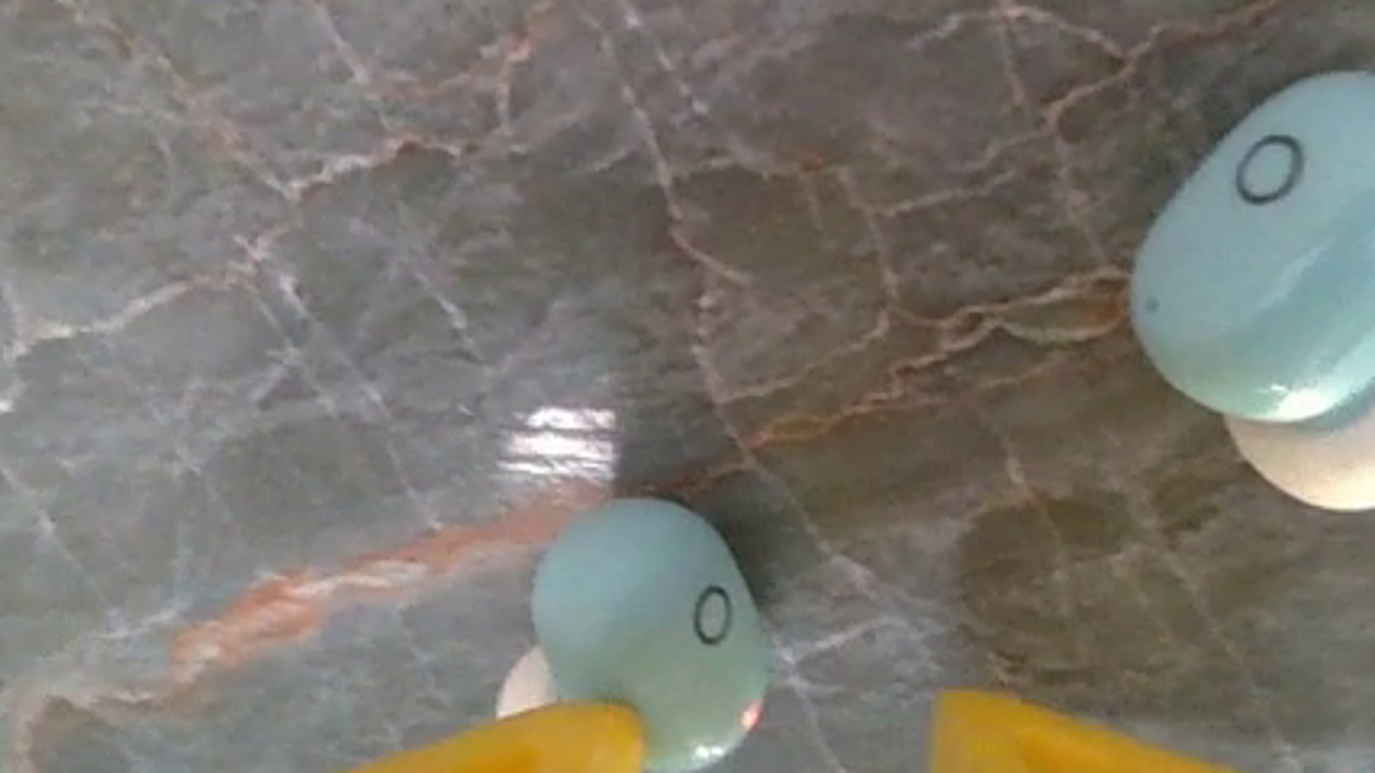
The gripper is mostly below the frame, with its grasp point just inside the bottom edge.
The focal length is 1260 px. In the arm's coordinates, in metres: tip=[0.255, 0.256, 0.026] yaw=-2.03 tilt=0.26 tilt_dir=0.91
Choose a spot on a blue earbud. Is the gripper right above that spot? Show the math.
Blue earbud: pixel (652, 626)
Going straight down, the gripper lands at: (811, 664)
Offset right in the image: about -0.010 m
Offset up in the image: about 0.009 m
Image right, in the arm's axes = (cos(yaw), sin(yaw)) = (cos(-2.03), sin(-2.03)) = (-0.443, -0.896)
Image up, in the arm's axes = (-sin(yaw), cos(yaw)) = (0.896, -0.443)
Move = offset right * image right + offset up * image up = -0.010 * (-0.443, -0.896) + 0.009 * (0.896, -0.443) = (0.012, 0.005) m
Target = tip + move = (0.255, 0.256) + (0.012, 0.005) = (0.267, 0.261) m
Length of the move = sqrt(0.012^2 + 0.005^2) = 0.013 m
Lined up (within 0.02 m)? 0.013 < 0.02, so yes
